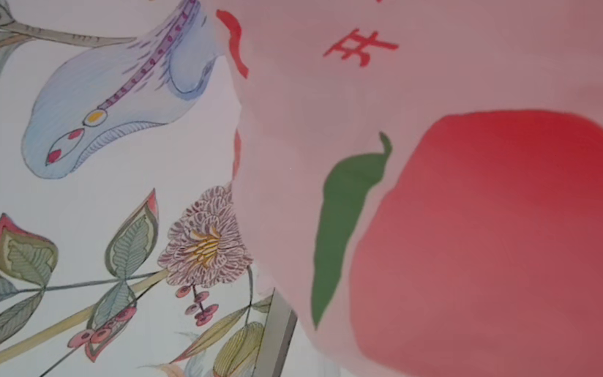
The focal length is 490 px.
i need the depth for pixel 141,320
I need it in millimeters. About 351 millimeters.
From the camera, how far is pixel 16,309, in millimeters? About 283 millimeters.
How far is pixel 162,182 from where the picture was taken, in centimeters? About 28.8 centimeters.
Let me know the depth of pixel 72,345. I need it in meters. About 0.327 meters.
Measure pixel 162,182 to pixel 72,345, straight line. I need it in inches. About 4.6 inches.
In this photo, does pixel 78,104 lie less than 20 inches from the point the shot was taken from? Yes.
